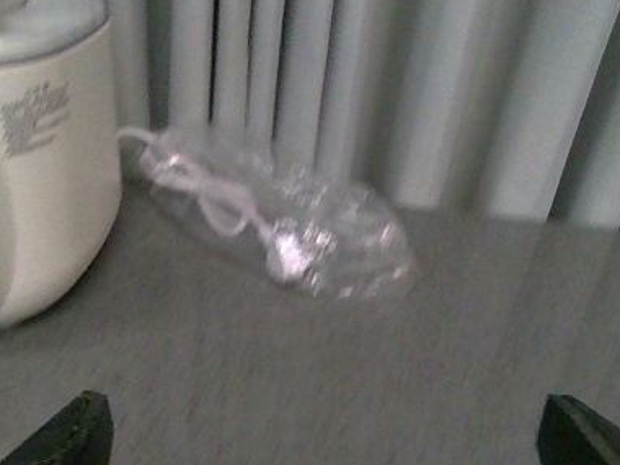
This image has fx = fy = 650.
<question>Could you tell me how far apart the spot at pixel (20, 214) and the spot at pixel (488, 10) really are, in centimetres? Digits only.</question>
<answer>40.3</answer>
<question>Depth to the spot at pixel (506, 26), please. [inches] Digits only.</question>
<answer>22.5</answer>
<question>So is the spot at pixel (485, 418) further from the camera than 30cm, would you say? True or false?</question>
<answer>true</answer>
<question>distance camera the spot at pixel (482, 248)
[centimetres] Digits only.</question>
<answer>57.3</answer>
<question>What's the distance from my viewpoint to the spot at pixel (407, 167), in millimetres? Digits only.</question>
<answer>622</answer>
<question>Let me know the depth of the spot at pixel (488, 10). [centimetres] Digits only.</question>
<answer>54.6</answer>
